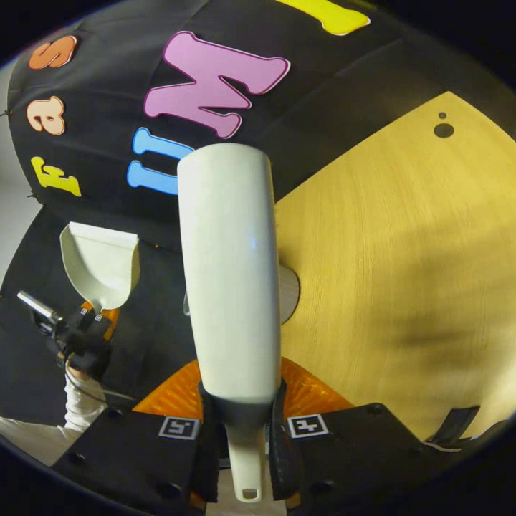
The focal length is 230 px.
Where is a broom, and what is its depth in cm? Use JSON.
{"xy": [229, 272], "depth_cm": 7.9}
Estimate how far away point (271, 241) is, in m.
0.09
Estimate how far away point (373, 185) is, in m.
0.45
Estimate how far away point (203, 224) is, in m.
0.08
